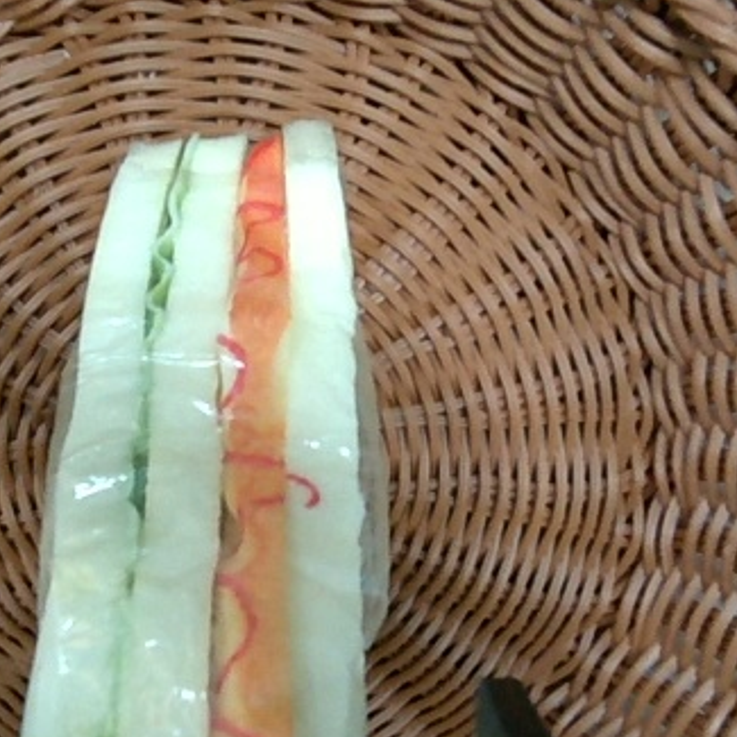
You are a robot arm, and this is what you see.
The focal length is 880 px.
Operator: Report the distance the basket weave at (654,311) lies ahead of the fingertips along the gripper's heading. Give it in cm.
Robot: Estimated 5.8 centimetres.
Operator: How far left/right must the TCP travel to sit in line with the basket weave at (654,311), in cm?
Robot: 9.8 centimetres right.
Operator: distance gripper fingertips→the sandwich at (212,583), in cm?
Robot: Looks like 4.2 centimetres.
